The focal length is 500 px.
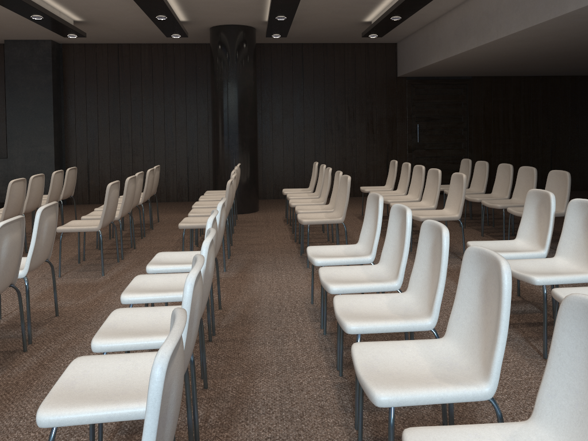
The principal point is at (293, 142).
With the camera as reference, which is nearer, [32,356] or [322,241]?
[32,356]

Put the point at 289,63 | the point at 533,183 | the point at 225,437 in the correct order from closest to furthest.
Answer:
1. the point at 225,437
2. the point at 533,183
3. the point at 289,63

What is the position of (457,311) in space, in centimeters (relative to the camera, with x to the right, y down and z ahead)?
(69, 71, 213)

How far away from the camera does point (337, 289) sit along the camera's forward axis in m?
2.91

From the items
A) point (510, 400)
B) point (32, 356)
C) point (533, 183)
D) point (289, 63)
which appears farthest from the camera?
point (289, 63)

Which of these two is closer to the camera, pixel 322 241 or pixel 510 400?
pixel 510 400

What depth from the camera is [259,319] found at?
145 inches

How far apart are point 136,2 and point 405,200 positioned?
4.09 metres

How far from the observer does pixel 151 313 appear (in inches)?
100

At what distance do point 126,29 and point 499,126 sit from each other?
763cm

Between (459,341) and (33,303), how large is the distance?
3.51 m

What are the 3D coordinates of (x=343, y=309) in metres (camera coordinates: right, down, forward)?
(0.25, 0.85, 2.58)

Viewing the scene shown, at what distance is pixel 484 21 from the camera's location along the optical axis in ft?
21.3

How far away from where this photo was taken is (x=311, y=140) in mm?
10244

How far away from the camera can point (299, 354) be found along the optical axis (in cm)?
311

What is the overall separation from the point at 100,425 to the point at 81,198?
8.42 meters

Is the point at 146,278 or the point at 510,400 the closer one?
the point at 510,400

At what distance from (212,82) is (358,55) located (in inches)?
130

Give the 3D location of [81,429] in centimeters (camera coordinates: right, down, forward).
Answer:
(-99, 134, 235)

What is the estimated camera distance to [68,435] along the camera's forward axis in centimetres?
230

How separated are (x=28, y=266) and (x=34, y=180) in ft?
10.2

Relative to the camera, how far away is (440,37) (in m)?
7.98

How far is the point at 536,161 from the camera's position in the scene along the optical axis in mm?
10663
